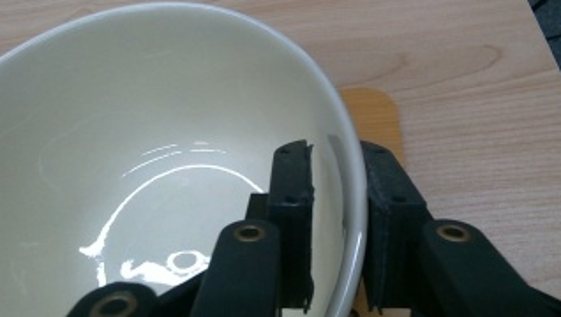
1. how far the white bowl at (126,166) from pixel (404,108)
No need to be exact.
about 4 in
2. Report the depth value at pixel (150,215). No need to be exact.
about 6 in
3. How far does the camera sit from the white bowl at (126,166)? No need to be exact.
about 5 in
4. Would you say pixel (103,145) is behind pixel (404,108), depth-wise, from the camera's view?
no
